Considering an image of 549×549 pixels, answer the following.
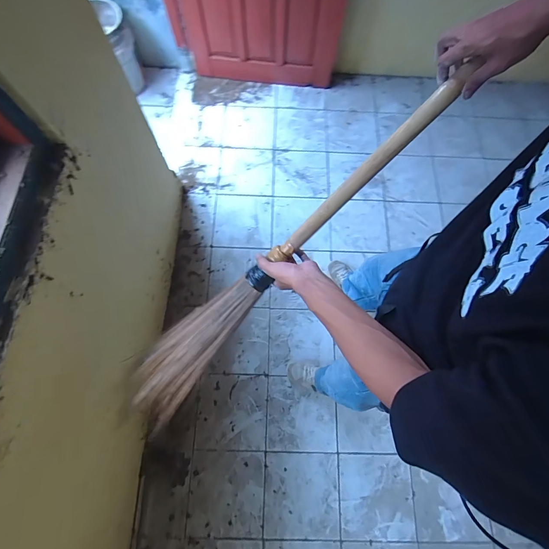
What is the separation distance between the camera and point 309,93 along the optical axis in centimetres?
191.4

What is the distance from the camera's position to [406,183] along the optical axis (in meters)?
1.747

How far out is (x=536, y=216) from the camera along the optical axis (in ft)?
0.718

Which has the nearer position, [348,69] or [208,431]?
[208,431]

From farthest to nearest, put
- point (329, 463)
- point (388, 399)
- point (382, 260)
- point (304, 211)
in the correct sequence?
point (304, 211)
point (329, 463)
point (382, 260)
point (388, 399)

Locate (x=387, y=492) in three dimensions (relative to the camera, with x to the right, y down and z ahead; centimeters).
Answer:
(45.8, 87.6, 128.5)

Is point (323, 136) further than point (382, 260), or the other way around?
point (323, 136)

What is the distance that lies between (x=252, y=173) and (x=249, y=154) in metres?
0.132

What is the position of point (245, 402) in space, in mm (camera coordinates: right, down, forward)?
(-127, 551, 1384)

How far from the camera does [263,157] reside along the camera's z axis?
176.3cm

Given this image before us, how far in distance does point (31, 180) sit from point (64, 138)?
0.139 m

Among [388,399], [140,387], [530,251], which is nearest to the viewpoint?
[530,251]

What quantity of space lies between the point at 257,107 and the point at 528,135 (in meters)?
1.649

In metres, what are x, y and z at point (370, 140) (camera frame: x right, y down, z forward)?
(0.566, -0.793, 1.852)

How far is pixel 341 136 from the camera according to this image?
1.837 m

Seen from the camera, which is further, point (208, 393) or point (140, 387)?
point (208, 393)

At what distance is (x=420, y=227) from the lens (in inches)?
64.89

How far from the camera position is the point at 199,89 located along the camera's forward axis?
183.7 cm

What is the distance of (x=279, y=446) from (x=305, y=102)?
72.60 inches

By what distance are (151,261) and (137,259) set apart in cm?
8.6

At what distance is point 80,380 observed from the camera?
2.649 ft

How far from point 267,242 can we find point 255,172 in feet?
1.372

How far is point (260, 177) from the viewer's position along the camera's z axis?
1.709 meters
